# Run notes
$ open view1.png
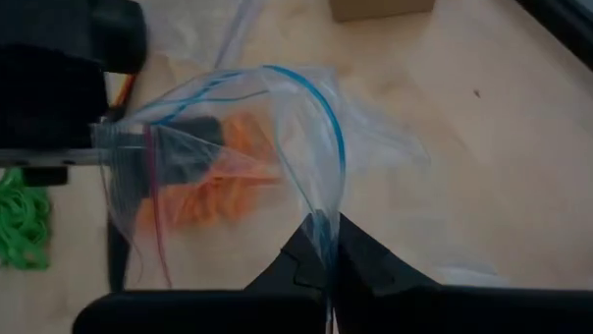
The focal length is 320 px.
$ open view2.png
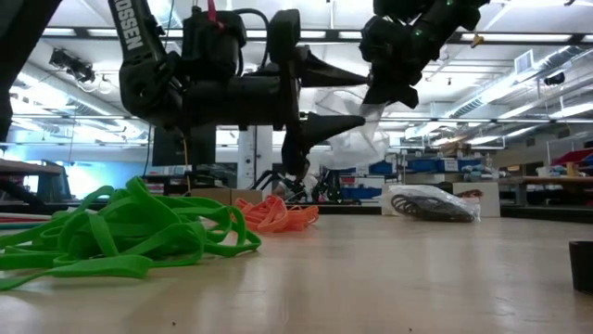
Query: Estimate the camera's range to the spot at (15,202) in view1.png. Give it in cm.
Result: Along the camera's viewing axis, the spot at (15,202) in view1.png is 31.4 cm out.
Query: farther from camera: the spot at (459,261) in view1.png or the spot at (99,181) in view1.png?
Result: Checking the spot at (459,261) in view1.png against the spot at (99,181) in view1.png, the farther from the camera turns out to be the spot at (99,181) in view1.png.
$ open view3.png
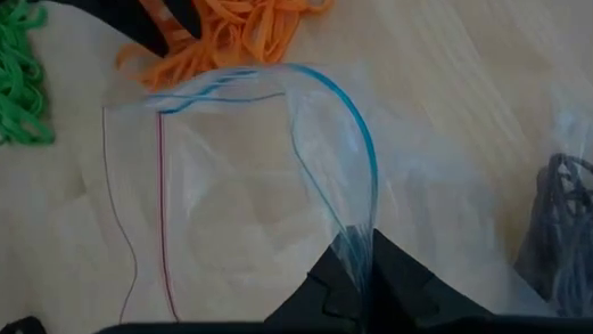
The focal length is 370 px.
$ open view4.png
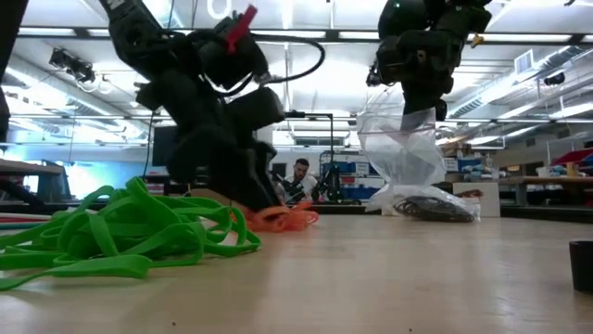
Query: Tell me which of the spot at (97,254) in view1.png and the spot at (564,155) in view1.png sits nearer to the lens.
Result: Checking the spot at (97,254) in view1.png against the spot at (564,155) in view1.png, the one with less depth is the spot at (564,155) in view1.png.
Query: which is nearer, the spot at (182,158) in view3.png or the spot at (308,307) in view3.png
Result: Of the spot at (182,158) in view3.png and the spot at (308,307) in view3.png, the camera is closer to the spot at (308,307) in view3.png.
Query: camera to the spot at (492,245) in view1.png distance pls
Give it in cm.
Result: The z-distance from the camera to the spot at (492,245) in view1.png is 24.3 cm.
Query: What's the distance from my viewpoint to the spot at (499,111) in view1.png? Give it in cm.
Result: Judging by eye, the spot at (499,111) in view1.png is 27.7 cm from the camera.
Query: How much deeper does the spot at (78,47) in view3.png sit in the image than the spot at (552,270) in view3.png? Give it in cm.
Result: The extra depth of the spot at (78,47) in view3.png over the spot at (552,270) in view3.png is 13.8 cm.
